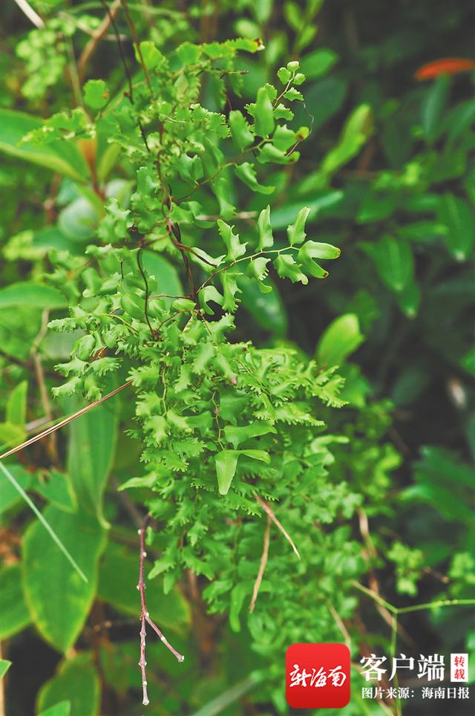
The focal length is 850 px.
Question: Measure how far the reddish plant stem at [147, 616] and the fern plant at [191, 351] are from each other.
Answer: 14.6 cm

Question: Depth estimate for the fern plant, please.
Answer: 44.4 cm

